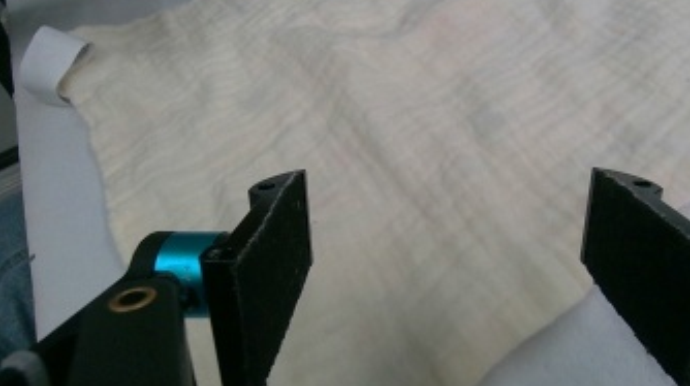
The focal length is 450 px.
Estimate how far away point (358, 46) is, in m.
0.224
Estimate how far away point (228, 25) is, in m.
0.263
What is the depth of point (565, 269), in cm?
14.0
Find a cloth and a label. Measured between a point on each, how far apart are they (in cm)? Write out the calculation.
Cloth: at (449, 91), depth ~ 19.6 cm
Label: at (50, 60), depth ~ 24.9 cm
Offset across the image ~ 21.9 cm
Depth offset = 24.9 - 19.6 = 5.3 cm
Distance = sqrt(offset across the image**2 + depth offset**2) = sqrt(21.9**2 + 5.3**2) = 22.5 cm
